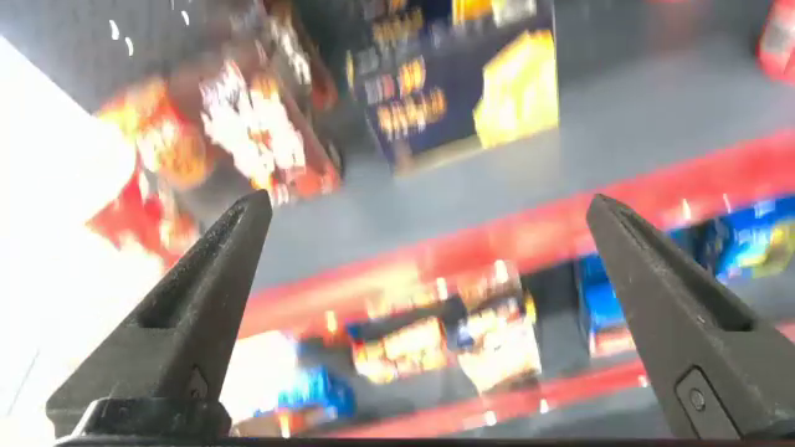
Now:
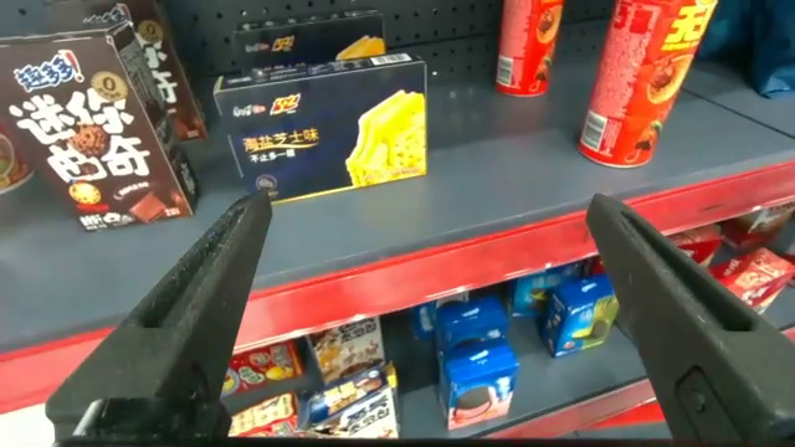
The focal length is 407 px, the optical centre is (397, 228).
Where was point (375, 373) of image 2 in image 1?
[514, 304]
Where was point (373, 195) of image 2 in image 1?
[505, 150]
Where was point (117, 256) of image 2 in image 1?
[291, 224]
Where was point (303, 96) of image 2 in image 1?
[428, 65]
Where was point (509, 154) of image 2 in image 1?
[660, 81]
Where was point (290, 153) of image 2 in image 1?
[420, 120]
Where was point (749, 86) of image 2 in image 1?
out of view
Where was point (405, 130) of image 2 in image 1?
[533, 80]
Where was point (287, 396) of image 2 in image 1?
[434, 319]
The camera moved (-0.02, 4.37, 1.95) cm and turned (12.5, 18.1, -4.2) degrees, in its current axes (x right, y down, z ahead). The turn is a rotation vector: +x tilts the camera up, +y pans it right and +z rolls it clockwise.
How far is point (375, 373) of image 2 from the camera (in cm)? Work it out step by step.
In image 1: (514, 304)
Lens distortion: small
Corrected for the turn = (514, 304) rotated by (-12.5, -18.1, 4.2) degrees = (376, 401)
Shift in y = 401 - 373 = 28 px
Pixels from centre = 401 - 228 = 173 px
Depth = (focal length · move down - pixels from centre · move ahead) / shift = (407 · 4.37 - 173 · 1.95) / 28 = (1778.59 - 337.35) / 28 = 1441.24 / 28 = 51.5 cm
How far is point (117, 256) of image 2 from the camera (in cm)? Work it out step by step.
In image 1: (291, 224)
Lens distortion: small
Corrected for the turn = (291, 224) rotated by (-12.5, -18.1, 4.2) degrees = (128, 306)
Shift in y = 306 - 256 = 50 px
Pixels from centre = 306 - 228 = 78 px
Depth = (focal length · move down - pixels from centre · move ahead) / shift = (407 · 4.37 - 78 · 1.95) / 50 = (1778.59 - 152.1) / 50 = 1626.49 / 50 = 32.5 cm
